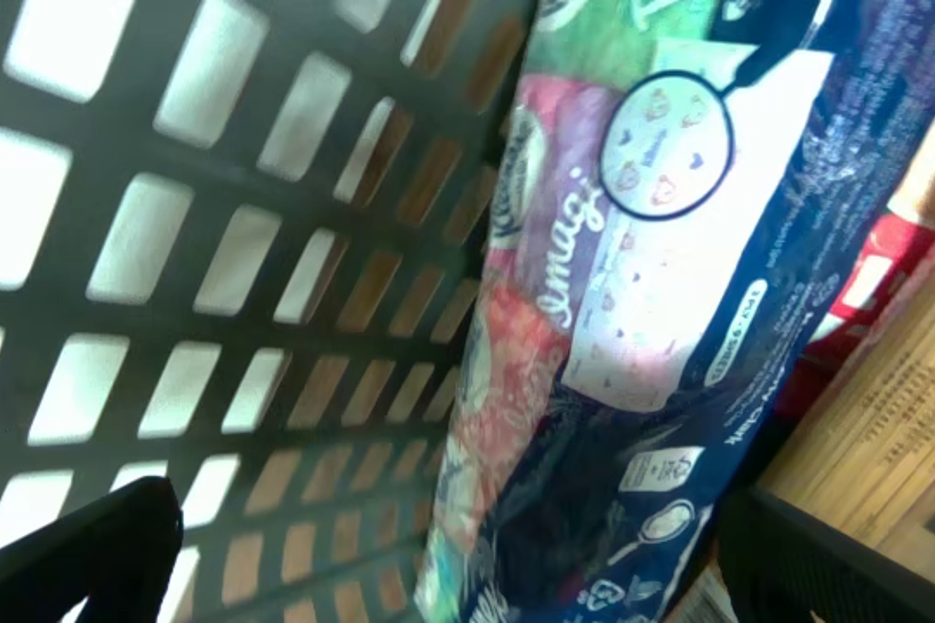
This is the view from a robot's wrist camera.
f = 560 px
Is the target, the pale green packet at pixel (593, 37), left or right of where the fingers are? -> Right
How far forward of the tool tip is the pale green packet at pixel (593, 37), along the tool axis? Report lengths in cm. Roughly is fine. Don't use digits. -> Five centimetres
Looking at the wrist feed, should the fingers be moved up or down to point at the pale green packet at pixel (593, 37)? -> Up
